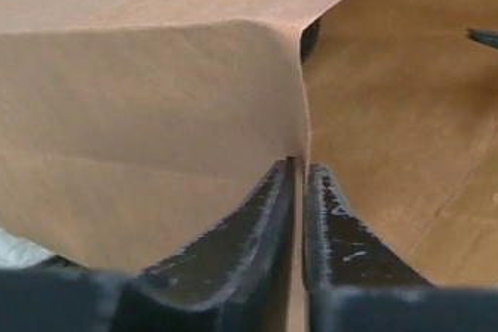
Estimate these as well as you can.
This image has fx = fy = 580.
**Side offset from my fingertips to the brown paper bag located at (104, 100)? (Unit: centimeters)**
It comes to 6.5 centimetres to the left.

**From the tips of the fingers, how far forward along the approach axis is the brown paper bag? (Unit: centimeters)**
3.6 centimetres or so.

